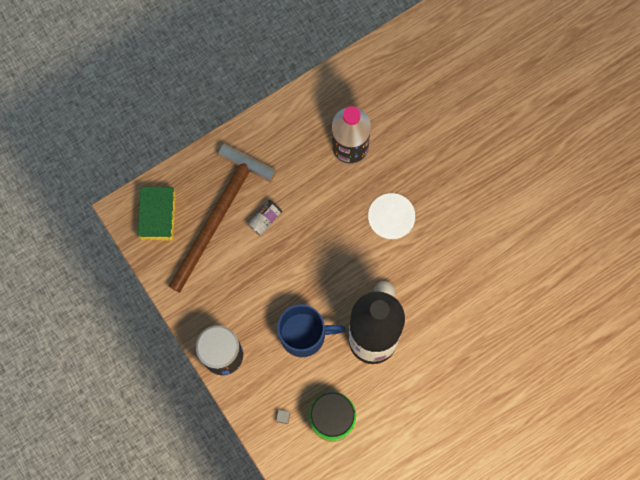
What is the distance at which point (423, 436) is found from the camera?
2031 mm

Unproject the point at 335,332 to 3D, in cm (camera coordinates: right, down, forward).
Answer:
(2.8, 16.5, 204.9)

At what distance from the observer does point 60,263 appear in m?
2.818

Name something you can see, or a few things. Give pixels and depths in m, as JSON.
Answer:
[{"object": "mug", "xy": [304, 330], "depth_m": 2.074}]

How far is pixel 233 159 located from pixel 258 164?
48 mm

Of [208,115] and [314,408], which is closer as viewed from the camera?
[314,408]

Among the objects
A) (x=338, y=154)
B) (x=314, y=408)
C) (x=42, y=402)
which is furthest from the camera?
(x=42, y=402)

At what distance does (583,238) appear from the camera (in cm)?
211.2

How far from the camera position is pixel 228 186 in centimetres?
211.8

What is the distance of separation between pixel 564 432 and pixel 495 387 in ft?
0.469

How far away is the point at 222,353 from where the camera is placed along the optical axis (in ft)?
6.427

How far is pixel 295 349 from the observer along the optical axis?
6.525 ft

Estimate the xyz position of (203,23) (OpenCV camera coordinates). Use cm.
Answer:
(-30.1, -55.9, 296.3)

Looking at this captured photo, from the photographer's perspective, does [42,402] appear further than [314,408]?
Yes

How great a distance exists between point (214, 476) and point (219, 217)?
83.9 cm

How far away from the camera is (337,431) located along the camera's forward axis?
1.940m

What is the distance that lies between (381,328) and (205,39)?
137.9cm

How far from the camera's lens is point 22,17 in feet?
9.752
